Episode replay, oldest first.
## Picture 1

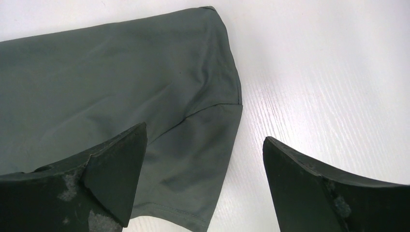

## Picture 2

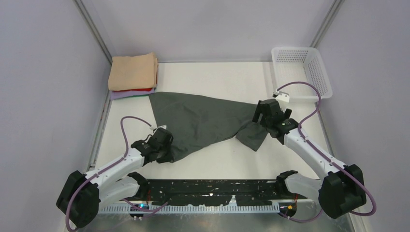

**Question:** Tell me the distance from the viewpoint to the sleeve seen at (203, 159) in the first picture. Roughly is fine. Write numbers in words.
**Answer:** twenty-five centimetres

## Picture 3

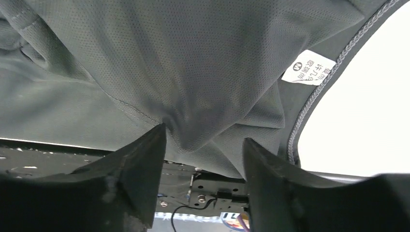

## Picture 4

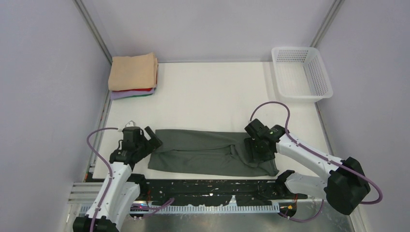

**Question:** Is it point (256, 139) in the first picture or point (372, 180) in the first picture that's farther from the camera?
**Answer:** point (256, 139) in the first picture

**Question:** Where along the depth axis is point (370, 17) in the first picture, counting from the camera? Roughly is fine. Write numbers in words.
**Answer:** twenty-four centimetres

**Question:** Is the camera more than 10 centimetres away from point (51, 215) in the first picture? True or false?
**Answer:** false

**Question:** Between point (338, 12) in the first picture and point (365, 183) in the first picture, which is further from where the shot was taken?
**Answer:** point (338, 12) in the first picture

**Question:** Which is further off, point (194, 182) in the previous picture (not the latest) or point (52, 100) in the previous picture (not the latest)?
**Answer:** point (194, 182) in the previous picture (not the latest)

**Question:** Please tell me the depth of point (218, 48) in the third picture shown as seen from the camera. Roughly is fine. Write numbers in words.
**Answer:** fourteen centimetres

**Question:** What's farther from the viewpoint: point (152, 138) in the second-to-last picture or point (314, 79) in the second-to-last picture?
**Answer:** point (314, 79) in the second-to-last picture

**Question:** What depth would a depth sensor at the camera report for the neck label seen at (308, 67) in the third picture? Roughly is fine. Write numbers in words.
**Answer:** fifteen centimetres

